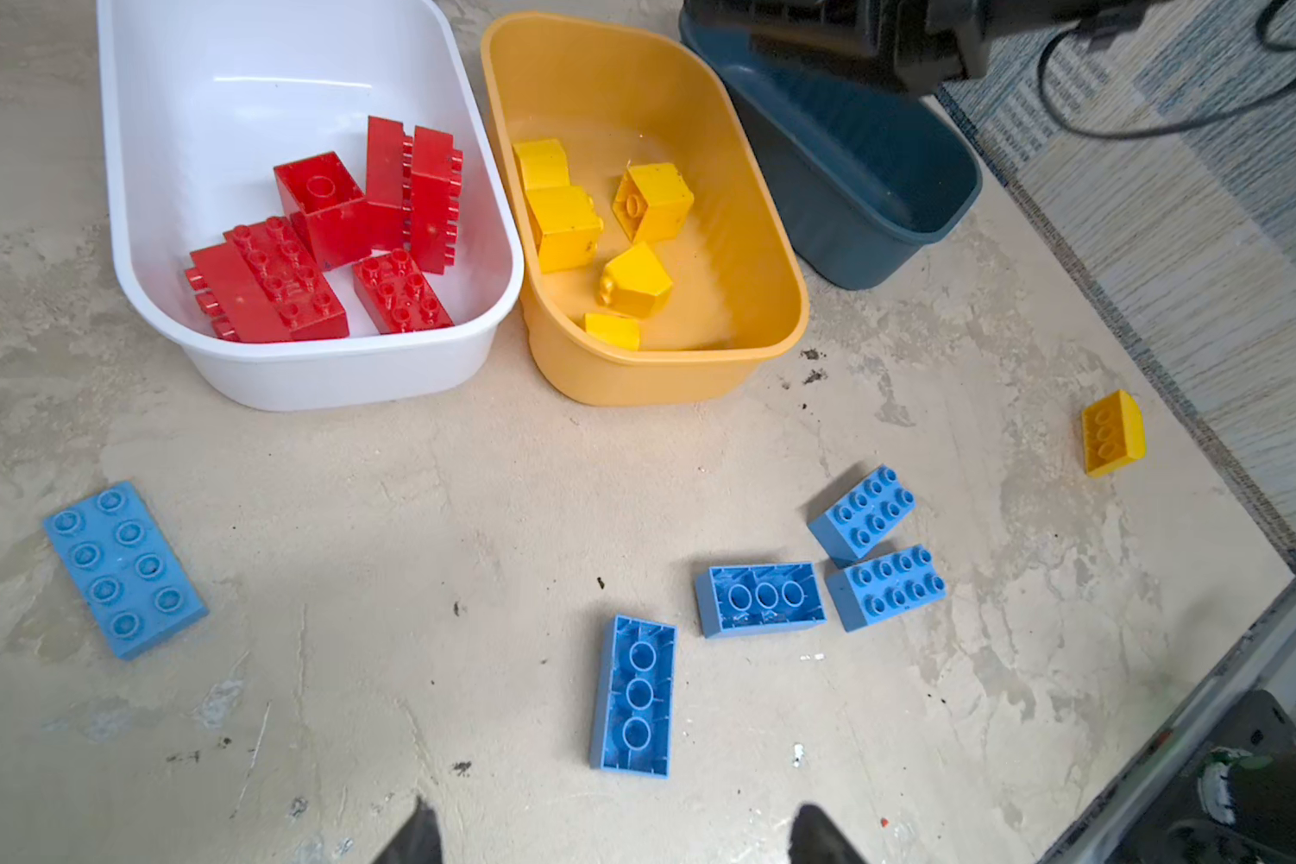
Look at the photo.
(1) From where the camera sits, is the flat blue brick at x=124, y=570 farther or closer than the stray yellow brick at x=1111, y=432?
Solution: closer
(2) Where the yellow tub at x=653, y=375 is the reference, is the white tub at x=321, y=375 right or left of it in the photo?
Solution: left
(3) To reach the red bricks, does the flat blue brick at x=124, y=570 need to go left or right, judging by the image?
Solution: right
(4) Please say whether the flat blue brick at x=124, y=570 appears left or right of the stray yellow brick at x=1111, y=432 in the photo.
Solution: left
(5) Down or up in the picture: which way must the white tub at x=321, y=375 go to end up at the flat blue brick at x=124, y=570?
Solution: down
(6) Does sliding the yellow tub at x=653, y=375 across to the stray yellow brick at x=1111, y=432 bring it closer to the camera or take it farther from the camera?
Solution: farther
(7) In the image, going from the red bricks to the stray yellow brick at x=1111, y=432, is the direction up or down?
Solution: down
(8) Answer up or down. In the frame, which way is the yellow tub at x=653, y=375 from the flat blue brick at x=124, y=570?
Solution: up
